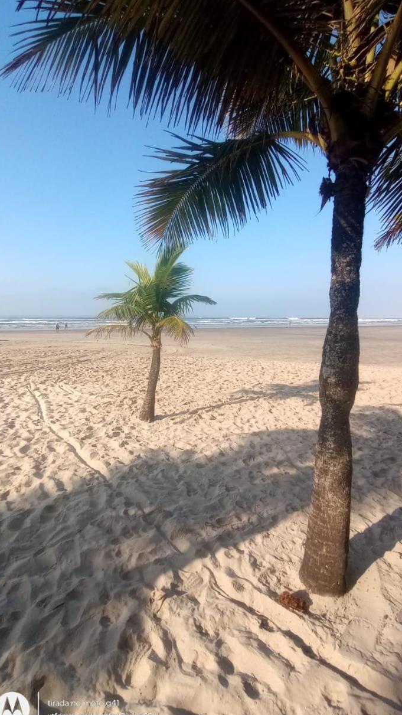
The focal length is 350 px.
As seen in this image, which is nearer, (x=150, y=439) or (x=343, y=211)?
(x=343, y=211)

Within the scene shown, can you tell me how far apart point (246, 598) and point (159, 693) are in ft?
2.85

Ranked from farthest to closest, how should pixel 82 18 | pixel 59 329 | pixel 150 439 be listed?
pixel 59 329
pixel 150 439
pixel 82 18

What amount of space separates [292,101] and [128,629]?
410cm

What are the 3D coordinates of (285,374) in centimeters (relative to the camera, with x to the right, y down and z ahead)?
(288, 57, 1190)

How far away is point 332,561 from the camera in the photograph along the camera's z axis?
254cm

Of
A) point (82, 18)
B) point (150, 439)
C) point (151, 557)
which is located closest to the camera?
point (82, 18)

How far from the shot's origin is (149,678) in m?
2.10

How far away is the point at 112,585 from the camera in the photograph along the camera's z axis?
2731 millimetres

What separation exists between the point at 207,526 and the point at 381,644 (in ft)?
5.39

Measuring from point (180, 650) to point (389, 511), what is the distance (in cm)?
258

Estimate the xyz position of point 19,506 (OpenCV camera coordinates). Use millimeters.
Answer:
(-1954, 1612, 3741)

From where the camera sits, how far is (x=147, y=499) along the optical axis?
3.97 metres

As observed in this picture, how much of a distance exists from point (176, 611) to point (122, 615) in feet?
1.26

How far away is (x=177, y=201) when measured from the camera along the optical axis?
354 centimetres

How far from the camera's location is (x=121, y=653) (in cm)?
223

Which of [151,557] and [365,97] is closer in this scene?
[365,97]

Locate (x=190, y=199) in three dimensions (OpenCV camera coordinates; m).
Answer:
(-0.10, -1.58, 3.49)

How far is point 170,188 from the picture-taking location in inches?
134

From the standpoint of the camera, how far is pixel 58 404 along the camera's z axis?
7.80m

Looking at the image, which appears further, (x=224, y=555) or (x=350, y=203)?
(x=224, y=555)

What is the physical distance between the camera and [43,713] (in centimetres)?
192

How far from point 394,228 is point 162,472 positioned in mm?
4068
